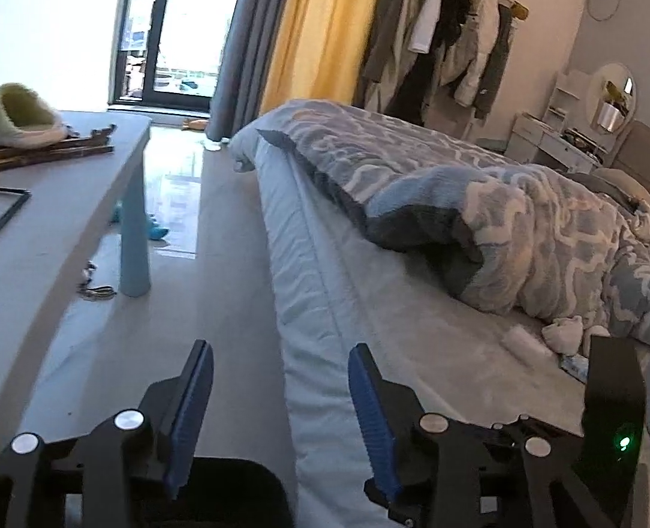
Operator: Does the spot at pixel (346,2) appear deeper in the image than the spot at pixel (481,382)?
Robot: yep
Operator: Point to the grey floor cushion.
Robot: This photo doesn't show any grey floor cushion.
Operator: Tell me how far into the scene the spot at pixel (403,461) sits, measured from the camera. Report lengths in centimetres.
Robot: ~7.2 centimeters
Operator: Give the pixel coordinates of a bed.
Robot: (402,323)
